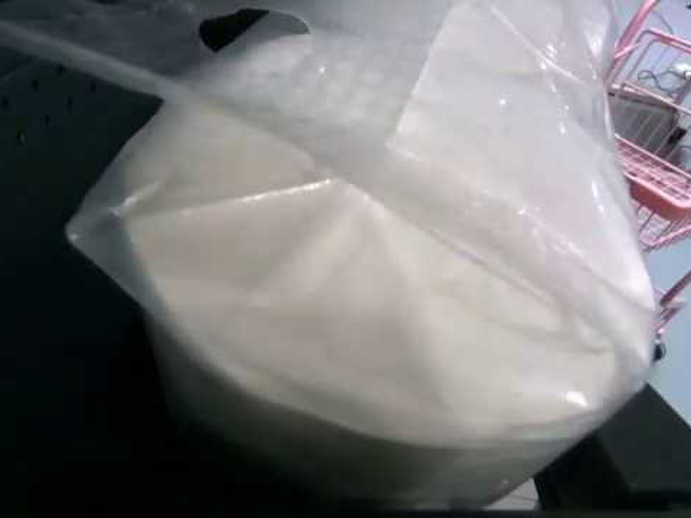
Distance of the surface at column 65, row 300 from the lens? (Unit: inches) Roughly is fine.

I'd estimate 9in.

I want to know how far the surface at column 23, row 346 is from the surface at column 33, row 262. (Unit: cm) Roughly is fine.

Estimated: 5cm.

